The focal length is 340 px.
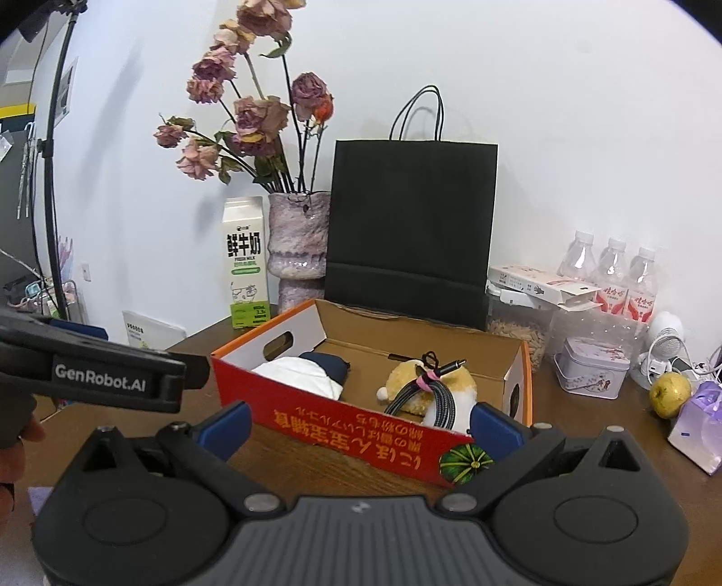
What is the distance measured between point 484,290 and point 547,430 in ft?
1.27

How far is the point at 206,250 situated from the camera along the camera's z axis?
782 millimetres

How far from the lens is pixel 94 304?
118.0 centimetres

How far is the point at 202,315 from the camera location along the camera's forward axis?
86.6 cm

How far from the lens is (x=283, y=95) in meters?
0.56

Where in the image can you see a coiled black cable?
(429, 397)

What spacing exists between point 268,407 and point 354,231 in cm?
29.8

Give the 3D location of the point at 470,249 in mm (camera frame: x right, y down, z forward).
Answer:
(146, -102, 430)

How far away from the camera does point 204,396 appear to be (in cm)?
38.5

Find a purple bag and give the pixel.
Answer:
(702, 419)

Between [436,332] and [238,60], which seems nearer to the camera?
[436,332]

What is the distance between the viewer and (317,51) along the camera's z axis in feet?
1.65

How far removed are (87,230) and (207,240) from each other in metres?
0.85

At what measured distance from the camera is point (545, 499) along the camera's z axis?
0.05 meters

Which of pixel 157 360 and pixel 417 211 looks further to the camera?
pixel 417 211

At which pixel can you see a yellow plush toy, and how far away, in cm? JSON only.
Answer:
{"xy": [406, 377], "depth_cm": 36.3}

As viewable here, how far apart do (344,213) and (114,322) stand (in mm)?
1211

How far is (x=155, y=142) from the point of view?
29.13 inches

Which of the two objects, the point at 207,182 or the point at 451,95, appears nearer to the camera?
the point at 451,95

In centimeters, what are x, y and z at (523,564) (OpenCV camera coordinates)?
(2.4, 3.6, 3.7)
